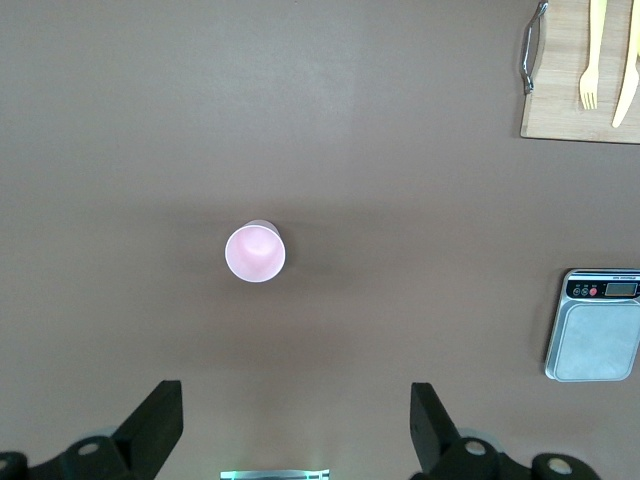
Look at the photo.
Operator: The surface at 362,157 and the surface at 476,377: which is further from the camera?
Robot: The surface at 476,377
Operator: Estimate how far from the lens the surface at 41,119 is. Answer in m.
Robot: 0.503 metres
Operator: i need the depth for the surface at 619,427
Answer in m.
Robot: 0.733 metres
Operator: What's the camera depth reading for the surface at 83,90? Answer in m.
Robot: 0.499 metres
Operator: Distance from camera: which is greater, the surface at 98,395 or the surface at 106,122?
Robot: The surface at 98,395
